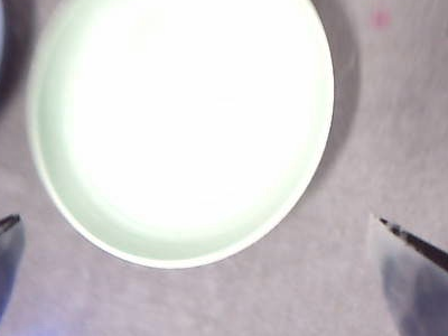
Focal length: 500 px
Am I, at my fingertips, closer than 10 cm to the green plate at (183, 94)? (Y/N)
N
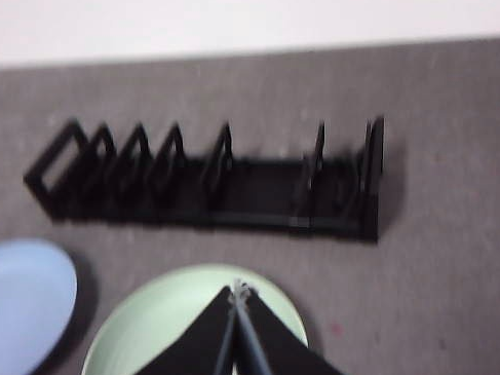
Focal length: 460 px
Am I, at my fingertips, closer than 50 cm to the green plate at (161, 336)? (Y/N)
Y
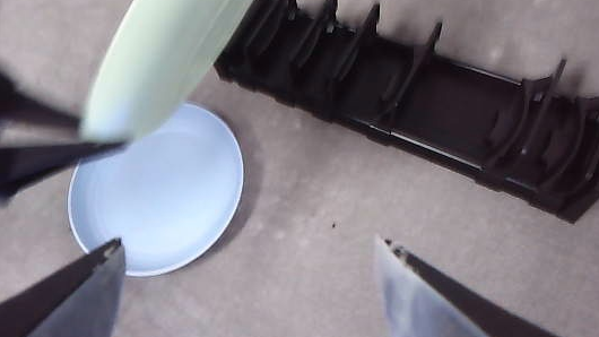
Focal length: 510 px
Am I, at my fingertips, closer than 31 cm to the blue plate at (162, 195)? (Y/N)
N
